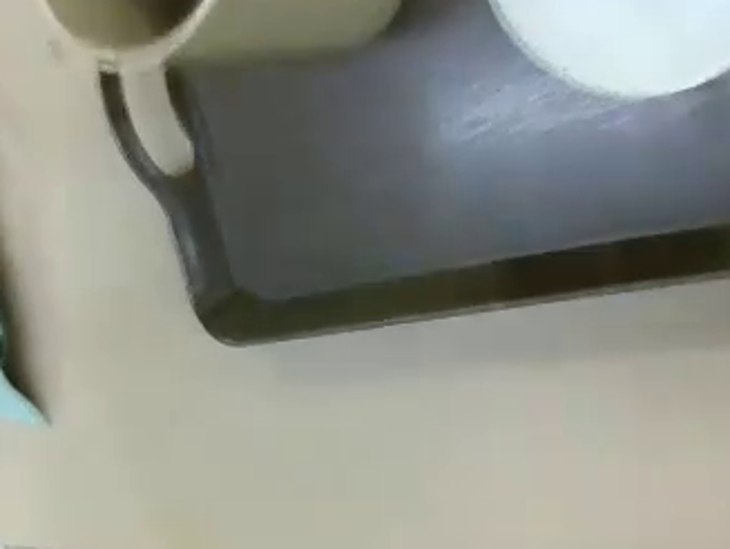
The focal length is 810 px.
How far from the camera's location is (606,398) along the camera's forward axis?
15.18 inches

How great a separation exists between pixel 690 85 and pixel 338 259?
205mm

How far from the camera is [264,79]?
0.432m

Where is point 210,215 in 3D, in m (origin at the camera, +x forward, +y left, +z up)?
(0.458, 0.087, 0.035)

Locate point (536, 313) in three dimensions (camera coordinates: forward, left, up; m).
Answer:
(0.391, -0.084, -0.017)

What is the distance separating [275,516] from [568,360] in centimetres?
22.2

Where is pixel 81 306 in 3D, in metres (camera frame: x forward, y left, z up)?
(0.524, 0.190, -0.019)

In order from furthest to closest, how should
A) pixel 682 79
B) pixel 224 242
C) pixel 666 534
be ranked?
1. pixel 224 242
2. pixel 666 534
3. pixel 682 79

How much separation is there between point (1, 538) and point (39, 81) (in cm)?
41.1

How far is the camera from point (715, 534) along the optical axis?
36.8 centimetres

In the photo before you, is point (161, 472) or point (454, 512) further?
point (161, 472)

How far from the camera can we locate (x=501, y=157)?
38.2 cm

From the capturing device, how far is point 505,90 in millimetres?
372

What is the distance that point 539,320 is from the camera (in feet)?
1.282

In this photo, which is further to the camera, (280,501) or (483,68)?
(280,501)

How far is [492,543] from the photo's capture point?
433 mm

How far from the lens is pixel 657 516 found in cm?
38.3

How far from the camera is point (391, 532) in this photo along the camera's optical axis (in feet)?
1.516

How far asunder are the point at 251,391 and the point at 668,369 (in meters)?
0.243

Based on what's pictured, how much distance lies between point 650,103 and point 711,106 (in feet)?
0.088

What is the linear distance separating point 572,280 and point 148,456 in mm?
319

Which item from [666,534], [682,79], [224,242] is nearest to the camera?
[682,79]
